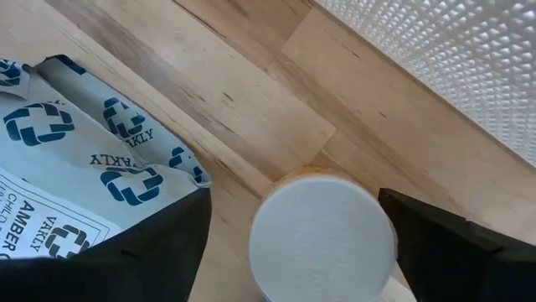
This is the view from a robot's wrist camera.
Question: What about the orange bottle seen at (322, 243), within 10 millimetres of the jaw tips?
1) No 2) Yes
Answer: 1

